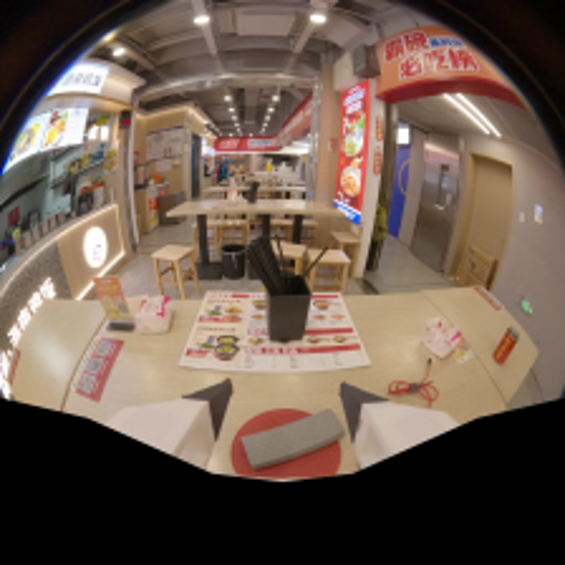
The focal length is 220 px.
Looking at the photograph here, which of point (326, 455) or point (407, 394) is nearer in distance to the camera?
point (326, 455)

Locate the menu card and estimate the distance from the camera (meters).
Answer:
(256,339), 0.499 meters

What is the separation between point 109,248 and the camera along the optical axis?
2106 millimetres

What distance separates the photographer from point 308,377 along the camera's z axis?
1.356 feet

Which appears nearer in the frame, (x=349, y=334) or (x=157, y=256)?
(x=349, y=334)

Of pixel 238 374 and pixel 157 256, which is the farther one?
pixel 157 256

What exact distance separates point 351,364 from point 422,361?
0.192 m

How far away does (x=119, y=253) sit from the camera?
2.376m

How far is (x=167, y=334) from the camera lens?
487mm

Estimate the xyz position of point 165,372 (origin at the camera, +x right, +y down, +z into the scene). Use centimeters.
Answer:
(-24.7, 18.5, 39.0)

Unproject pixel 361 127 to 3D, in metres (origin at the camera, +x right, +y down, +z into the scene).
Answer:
(0.799, -1.582, 1.689)

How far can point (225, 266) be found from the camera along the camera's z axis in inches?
84.20

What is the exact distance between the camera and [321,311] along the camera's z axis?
1.983ft

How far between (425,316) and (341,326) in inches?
12.00

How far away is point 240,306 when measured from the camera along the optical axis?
605 mm

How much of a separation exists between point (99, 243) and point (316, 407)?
2740 millimetres

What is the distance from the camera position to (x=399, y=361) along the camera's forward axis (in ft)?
1.448

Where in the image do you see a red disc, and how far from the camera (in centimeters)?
(311, 457), 26.1 centimeters

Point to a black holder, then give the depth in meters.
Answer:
(286, 306), 0.447 meters

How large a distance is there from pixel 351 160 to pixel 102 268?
10.235ft
